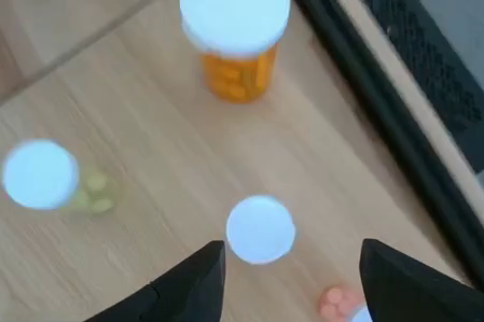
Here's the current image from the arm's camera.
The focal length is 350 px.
the white cap at pixel (x=40, y=166) forward separation from the fingertips along the gripper's pointing direction: 34 millimetres
estimated depth of the small bottle at pixel (x=234, y=28): 141 millimetres
Fingers up or down in cam image for the white cap at pixel (x=40, y=166): up
the white cap at pixel (x=40, y=166) side relative to gripper (left/right): left
finger alignment to the small bottle at pixel (x=234, y=28): left: 21 millimetres / up: 69 millimetres
